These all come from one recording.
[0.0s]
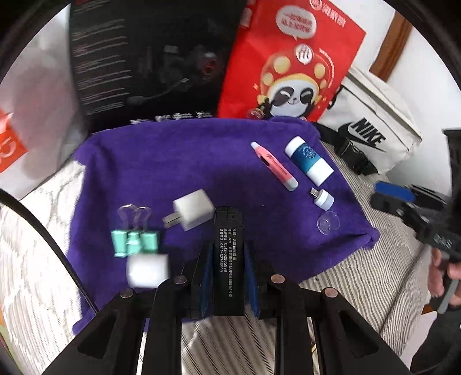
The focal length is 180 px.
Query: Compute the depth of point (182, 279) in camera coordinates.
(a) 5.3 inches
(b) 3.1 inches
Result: b
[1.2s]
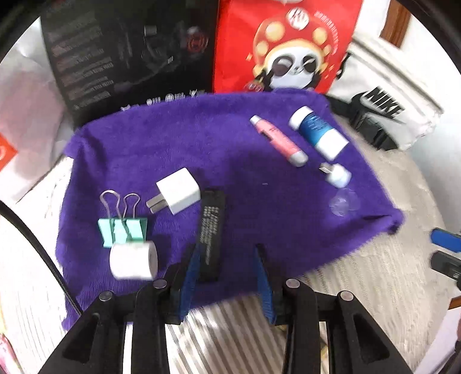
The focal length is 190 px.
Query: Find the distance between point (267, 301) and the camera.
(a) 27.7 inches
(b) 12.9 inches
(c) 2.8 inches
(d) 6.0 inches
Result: c
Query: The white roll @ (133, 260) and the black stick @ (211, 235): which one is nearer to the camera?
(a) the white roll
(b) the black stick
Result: a
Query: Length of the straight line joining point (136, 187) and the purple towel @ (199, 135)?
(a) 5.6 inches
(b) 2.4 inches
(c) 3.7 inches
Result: c
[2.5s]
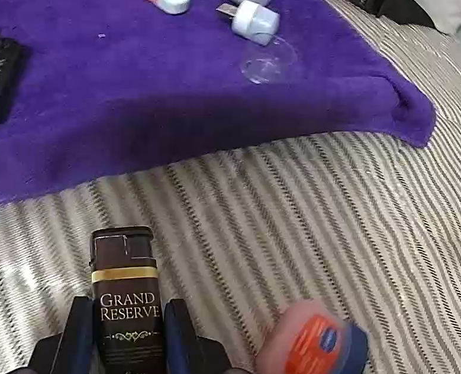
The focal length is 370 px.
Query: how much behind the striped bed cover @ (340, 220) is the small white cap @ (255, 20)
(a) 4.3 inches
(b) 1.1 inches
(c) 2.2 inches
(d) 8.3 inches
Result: b
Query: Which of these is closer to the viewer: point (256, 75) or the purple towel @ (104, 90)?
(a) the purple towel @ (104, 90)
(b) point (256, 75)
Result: a
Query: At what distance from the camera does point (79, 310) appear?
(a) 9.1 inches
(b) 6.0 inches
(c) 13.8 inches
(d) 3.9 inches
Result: d
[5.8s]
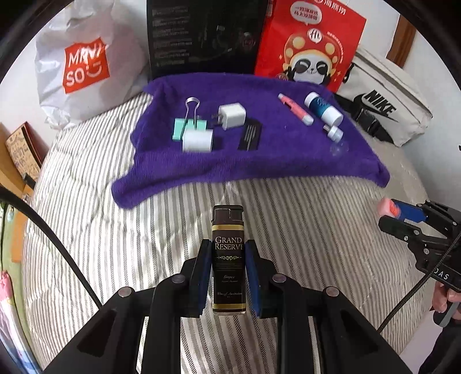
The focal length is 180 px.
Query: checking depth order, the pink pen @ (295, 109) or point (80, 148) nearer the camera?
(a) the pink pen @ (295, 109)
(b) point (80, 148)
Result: b
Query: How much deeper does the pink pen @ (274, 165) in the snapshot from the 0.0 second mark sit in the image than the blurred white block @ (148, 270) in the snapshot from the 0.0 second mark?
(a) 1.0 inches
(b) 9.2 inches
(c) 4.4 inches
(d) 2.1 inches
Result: c
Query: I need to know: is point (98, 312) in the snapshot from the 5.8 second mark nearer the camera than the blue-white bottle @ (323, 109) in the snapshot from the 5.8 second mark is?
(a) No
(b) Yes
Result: b
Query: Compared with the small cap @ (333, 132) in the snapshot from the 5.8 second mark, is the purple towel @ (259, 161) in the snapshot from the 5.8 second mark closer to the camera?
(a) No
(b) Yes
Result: b
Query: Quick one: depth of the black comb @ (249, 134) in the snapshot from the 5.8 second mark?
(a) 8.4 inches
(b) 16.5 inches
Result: a
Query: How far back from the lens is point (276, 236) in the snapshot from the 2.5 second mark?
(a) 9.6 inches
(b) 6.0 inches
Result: b
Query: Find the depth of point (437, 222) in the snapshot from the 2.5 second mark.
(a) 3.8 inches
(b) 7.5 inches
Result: b
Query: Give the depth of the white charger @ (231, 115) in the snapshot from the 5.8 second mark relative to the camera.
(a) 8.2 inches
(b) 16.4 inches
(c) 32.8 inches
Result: a
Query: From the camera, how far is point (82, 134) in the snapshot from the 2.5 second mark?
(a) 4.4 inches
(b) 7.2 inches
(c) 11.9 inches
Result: a
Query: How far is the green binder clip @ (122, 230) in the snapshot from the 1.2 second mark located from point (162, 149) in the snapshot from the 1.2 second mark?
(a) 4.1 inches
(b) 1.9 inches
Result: a
